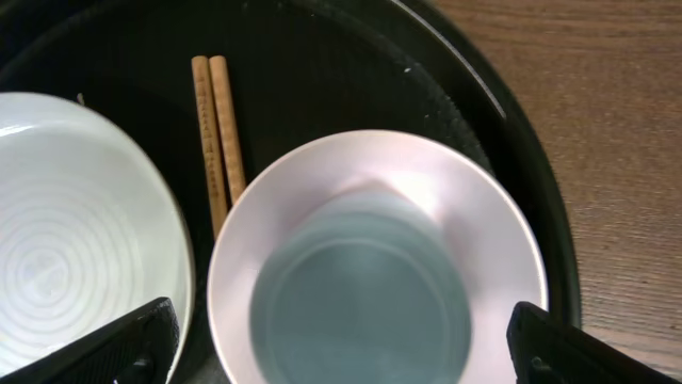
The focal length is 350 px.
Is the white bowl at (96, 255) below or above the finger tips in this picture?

In the picture, the white bowl at (96, 255) is above the finger tips.

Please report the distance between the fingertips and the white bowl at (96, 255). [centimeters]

16.1 centimeters, roughly.

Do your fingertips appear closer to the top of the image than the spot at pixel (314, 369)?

Yes.

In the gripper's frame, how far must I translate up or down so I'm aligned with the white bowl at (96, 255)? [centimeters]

Move 3.9 centimeters down.

